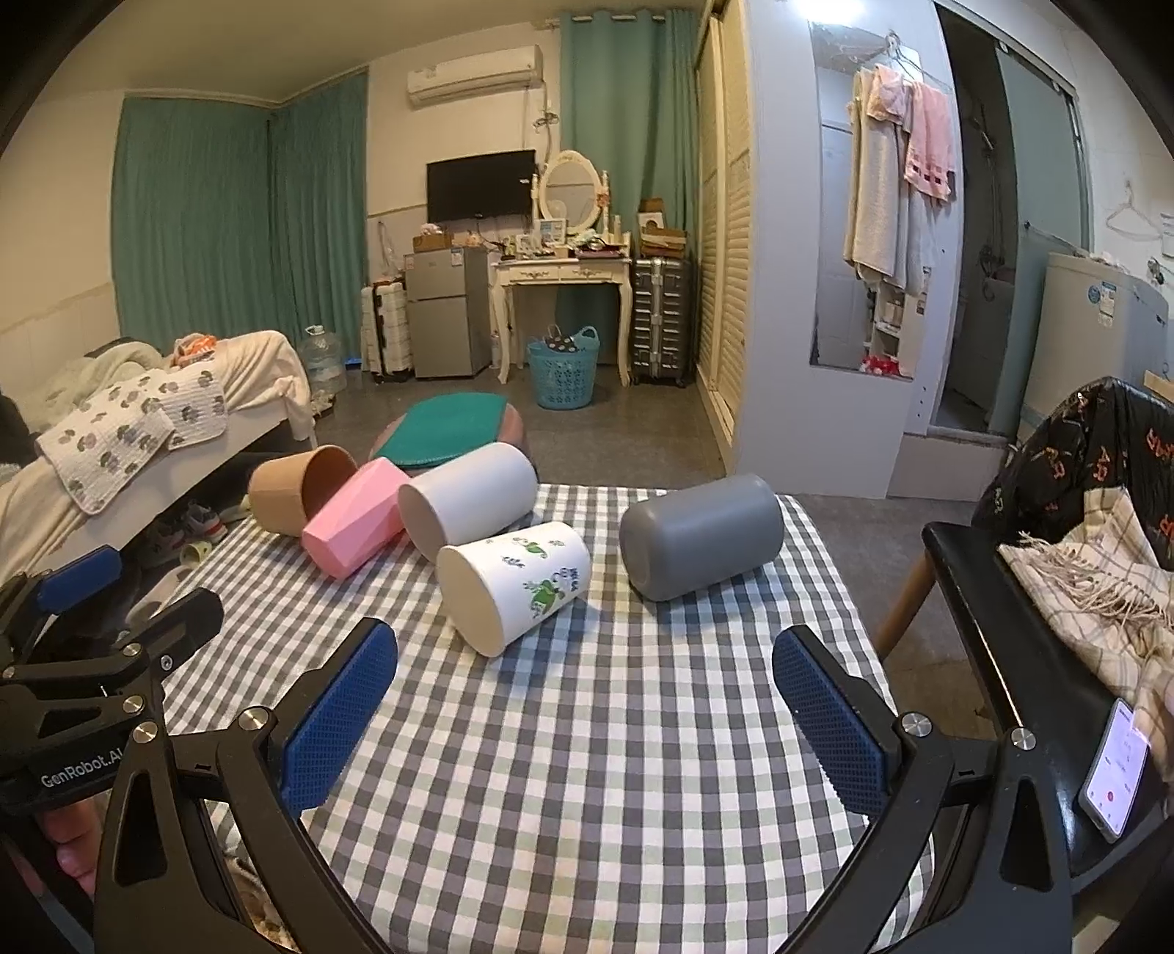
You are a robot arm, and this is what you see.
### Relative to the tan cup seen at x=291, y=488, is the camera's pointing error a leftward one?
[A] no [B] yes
A

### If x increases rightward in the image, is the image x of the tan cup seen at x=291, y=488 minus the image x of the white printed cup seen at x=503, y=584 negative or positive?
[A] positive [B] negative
B

